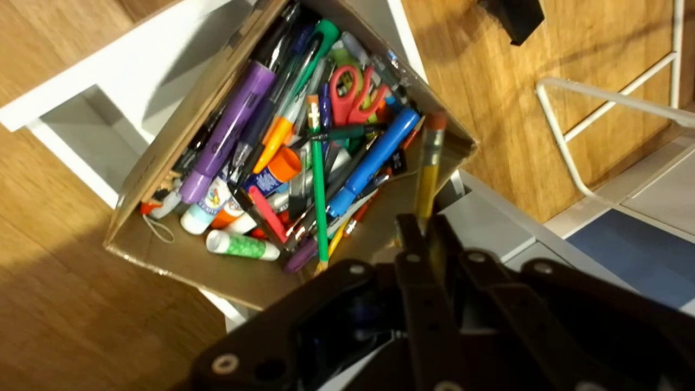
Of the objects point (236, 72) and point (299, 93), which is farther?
point (299, 93)

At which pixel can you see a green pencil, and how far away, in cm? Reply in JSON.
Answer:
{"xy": [320, 189], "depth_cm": 35.4}

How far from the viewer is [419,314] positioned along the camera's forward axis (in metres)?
0.09

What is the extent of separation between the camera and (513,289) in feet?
0.34

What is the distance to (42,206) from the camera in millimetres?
764

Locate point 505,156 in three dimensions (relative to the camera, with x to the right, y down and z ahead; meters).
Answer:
(0.433, -0.115, 1.106)

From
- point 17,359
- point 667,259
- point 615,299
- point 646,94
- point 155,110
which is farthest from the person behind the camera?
point 646,94

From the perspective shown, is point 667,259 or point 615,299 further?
point 667,259

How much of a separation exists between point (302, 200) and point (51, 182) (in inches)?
25.11

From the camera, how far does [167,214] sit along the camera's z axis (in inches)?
13.65

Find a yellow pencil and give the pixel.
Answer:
(428, 184)

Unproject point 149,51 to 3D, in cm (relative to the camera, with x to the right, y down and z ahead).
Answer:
(-20.9, -15.2, 41.5)

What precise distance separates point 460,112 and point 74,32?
0.80 metres

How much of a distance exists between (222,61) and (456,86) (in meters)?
0.77

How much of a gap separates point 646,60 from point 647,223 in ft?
1.53

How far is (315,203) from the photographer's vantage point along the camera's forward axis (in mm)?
363

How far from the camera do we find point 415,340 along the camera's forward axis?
0.272 ft

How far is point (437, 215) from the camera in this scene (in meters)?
0.16

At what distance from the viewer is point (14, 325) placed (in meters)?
0.86
